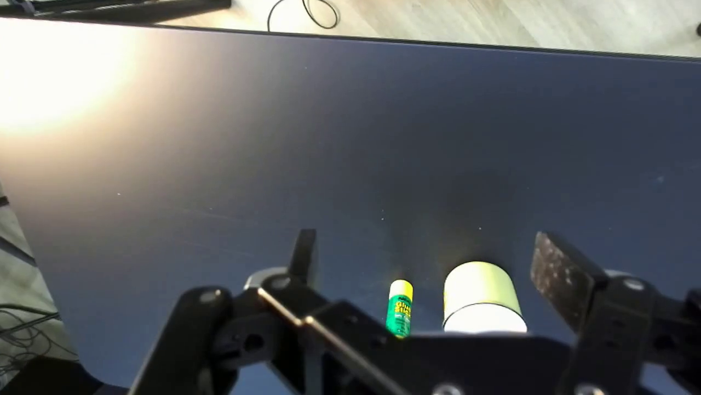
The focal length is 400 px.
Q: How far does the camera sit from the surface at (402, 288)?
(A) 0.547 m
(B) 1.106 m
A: A
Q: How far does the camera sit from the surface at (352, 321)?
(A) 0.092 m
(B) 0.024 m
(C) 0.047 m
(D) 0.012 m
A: A
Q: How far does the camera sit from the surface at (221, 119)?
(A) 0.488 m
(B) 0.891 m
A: A
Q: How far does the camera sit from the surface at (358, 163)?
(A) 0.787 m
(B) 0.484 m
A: B
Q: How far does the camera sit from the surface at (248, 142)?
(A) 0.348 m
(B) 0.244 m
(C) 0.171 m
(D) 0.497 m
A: D
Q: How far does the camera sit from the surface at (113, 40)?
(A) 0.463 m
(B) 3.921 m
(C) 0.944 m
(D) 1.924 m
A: A
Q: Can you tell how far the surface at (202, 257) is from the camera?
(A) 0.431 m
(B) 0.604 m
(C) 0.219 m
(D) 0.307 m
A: B
